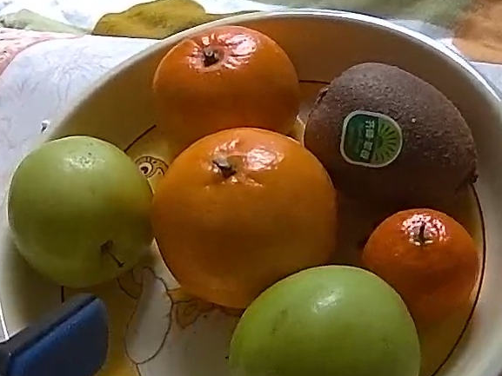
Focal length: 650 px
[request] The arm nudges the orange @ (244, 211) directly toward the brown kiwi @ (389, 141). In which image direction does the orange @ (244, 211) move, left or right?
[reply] right
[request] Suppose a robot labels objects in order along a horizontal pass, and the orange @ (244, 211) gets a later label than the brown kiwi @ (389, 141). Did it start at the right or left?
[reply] right
